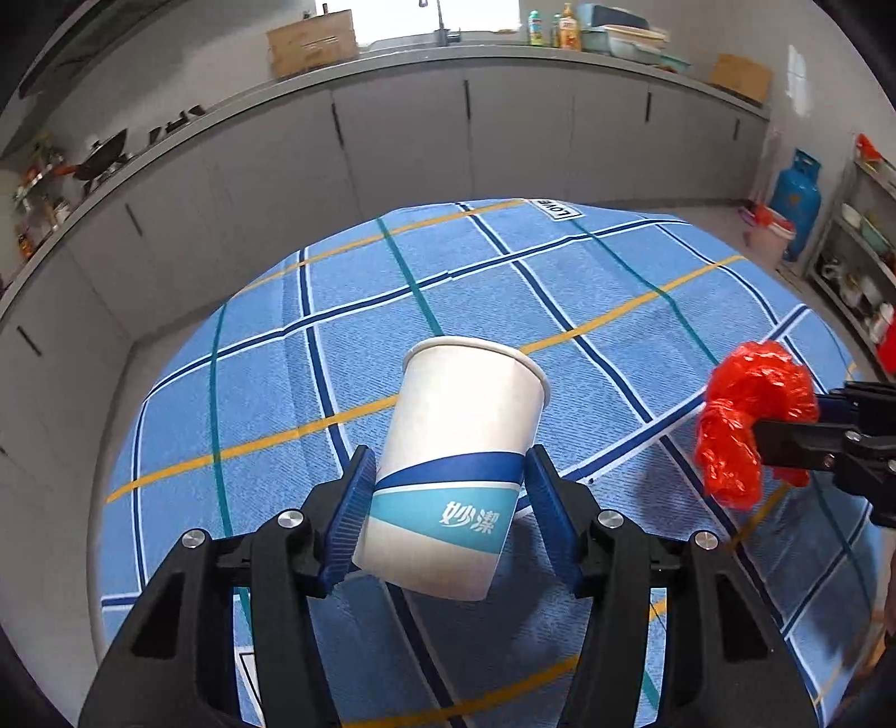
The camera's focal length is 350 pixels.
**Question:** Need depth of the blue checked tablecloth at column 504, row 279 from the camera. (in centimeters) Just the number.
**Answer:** 23.4

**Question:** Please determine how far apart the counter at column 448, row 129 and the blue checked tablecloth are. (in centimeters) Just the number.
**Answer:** 103.0

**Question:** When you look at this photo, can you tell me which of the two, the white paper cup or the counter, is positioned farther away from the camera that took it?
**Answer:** counter

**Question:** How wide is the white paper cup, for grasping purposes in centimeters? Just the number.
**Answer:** 4.8

